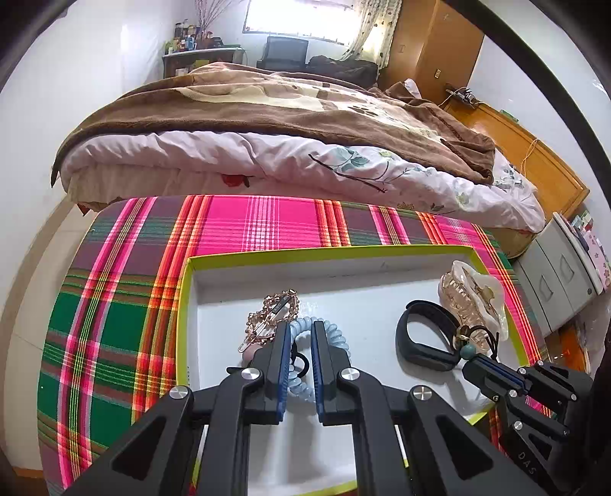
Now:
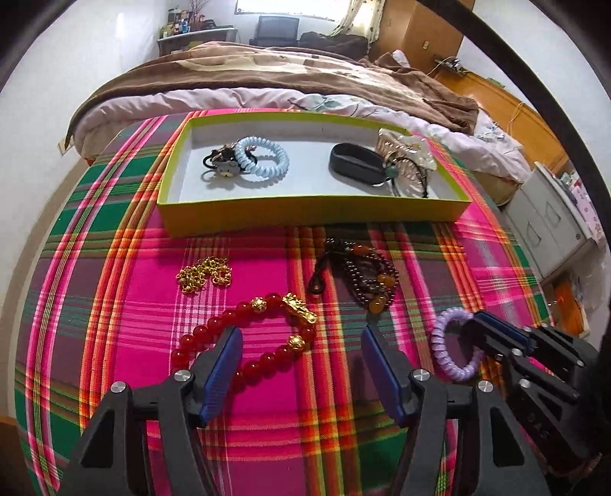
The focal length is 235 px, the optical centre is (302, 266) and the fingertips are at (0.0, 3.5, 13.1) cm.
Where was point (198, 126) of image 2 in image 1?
[200, 270]
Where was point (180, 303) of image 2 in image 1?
out of view
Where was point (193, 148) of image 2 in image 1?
[200, 304]
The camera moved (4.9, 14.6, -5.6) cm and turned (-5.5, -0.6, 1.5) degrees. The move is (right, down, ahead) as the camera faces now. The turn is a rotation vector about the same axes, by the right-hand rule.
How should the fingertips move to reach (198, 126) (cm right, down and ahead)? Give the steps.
In image 1: (200, 270)
Lens distortion: too large to triangulate
Depth: about 20.8 cm
Right of the camera: about -11.7 cm
Down from the camera: about -15.6 cm
From the fingertips = (right, down, depth) - fingertips = (-11.7, -15.6, 20.8) - (0.0, 3.5, 13.1) = (-11.7, -19.1, 7.7) cm
Would closing now pinch that exact spot? no
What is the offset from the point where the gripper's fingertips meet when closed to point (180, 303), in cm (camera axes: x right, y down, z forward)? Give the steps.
In image 1: out of view, so can't triangulate
Depth: about 12.9 cm
Right of the camera: about -7.5 cm
Down from the camera: about 2.3 cm
From the fingertips = (right, down, depth) - fingertips = (-7.5, 2.3, 12.9) - (0.0, 3.5, 13.1) = (-7.5, -1.2, -0.2) cm
Would closing now pinch that exact spot? no
